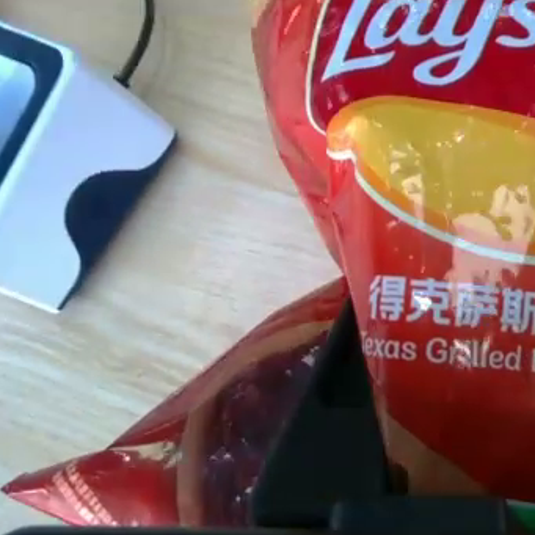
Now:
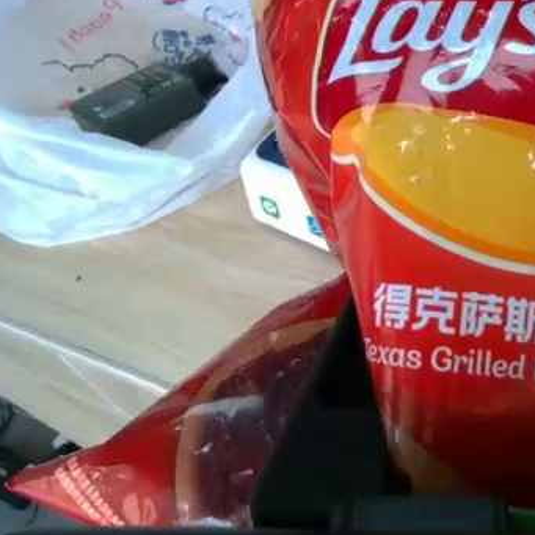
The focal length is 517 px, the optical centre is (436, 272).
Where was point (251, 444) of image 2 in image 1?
on the gripper
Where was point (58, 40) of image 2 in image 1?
out of view
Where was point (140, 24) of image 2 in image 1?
out of view
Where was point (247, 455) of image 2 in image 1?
on the gripper
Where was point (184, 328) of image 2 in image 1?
out of view
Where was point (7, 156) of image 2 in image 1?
out of view
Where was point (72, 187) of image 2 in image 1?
out of view
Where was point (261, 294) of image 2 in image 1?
out of view
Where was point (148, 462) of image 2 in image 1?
on the gripper
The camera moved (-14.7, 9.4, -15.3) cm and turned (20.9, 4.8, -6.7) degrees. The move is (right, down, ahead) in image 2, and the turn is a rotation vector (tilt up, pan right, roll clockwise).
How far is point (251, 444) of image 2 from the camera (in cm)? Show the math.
In image 1: it moves with the camera, so can't triangulate
Estimated depth ≈ 8.6 cm
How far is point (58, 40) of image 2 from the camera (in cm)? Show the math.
In image 1: out of view, so can't triangulate
Estimated depth ≈ 50.2 cm
